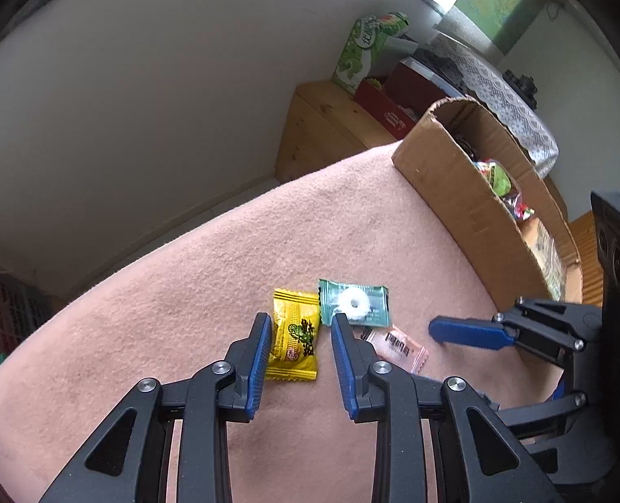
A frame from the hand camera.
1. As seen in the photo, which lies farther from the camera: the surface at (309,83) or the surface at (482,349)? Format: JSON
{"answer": "surface at (309,83)"}
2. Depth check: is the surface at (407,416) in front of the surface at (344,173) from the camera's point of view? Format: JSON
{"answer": true}
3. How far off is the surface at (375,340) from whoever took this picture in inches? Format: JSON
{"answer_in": 5}
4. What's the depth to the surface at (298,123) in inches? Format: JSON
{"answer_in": 28}
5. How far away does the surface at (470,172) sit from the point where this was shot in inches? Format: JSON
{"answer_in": 5}
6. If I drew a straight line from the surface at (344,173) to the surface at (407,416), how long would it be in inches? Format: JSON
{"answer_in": 6}
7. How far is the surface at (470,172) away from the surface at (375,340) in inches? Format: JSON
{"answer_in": 5}
